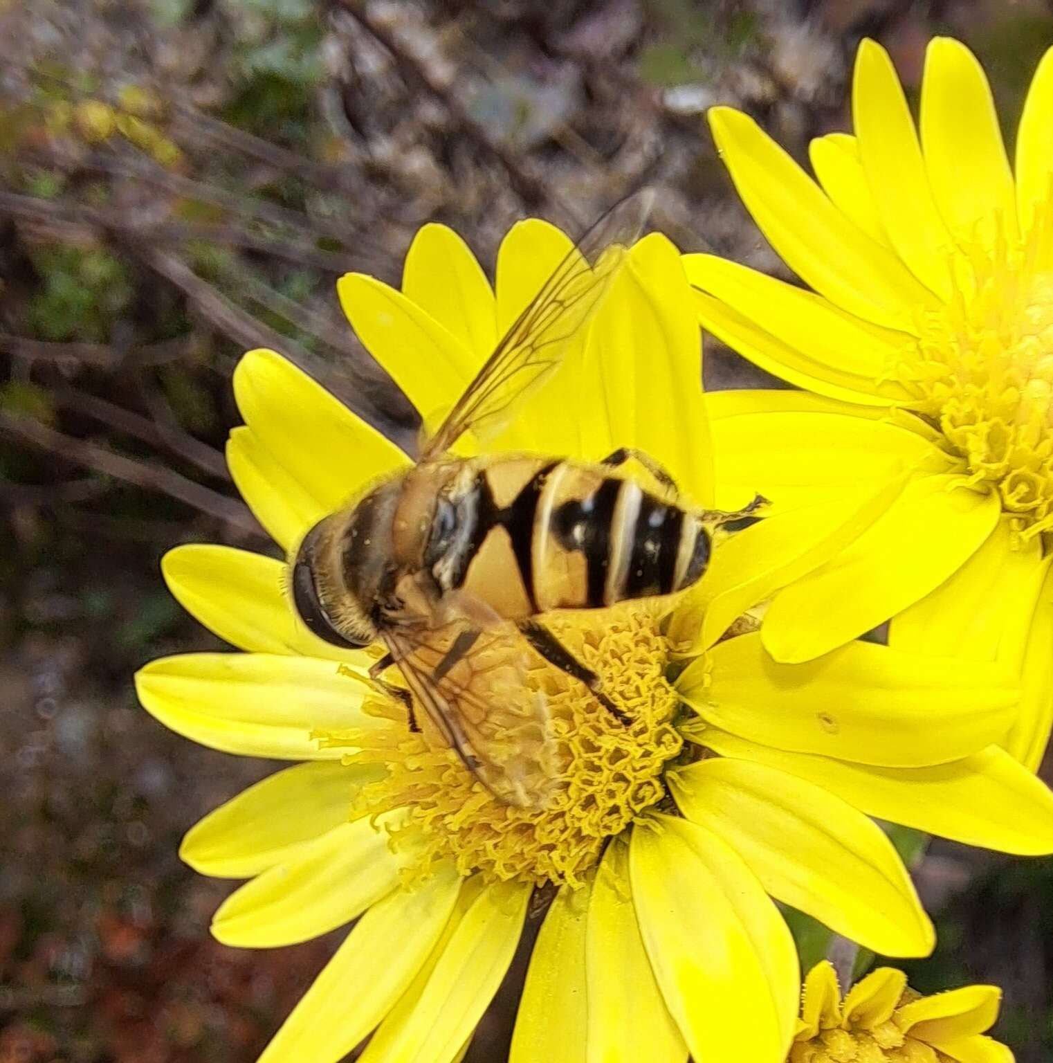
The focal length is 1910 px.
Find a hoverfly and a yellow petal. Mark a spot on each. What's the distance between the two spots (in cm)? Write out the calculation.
Hoverfly: at (499, 547), depth ≈ 5.7 cm
Yellow petal: at (852, 700), depth ≈ 5.5 cm
Difference in the image plane ≈ 1.1 cm
Depth difference = 5.7 - 5.5 = 0.2 cm
Straight-line distance = √(difference in the image plane² + depth difference²) = √(1.1² + 0.2²) = 1.1 cm
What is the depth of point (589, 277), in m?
0.058
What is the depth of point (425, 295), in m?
0.063
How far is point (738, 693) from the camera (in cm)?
5.8
